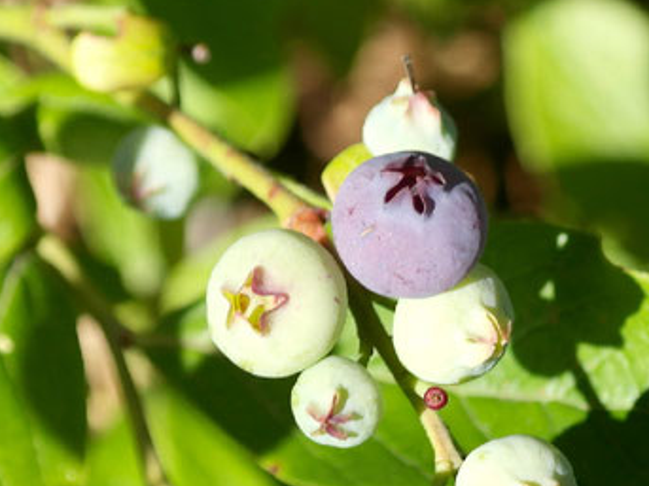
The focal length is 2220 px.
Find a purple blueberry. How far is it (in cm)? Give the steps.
Position in the image: (409, 224)
Edge pixels: (332, 214), (485, 235)
Apparent size = sqrt((485 - 332)^2 + (235 - 214)^2) = 154 px
Real size ≈ 1.1 cm
Depth = focal length * real size / apparent size = 2220 * 1.1 / 154 = 15.9 cm
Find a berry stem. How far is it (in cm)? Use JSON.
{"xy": [122, 369], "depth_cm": 21.0}
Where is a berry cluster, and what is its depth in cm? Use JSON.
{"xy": [430, 339], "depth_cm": 16.7}
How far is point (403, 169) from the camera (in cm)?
16.4
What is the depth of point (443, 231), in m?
0.162
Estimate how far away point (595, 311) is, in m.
0.188
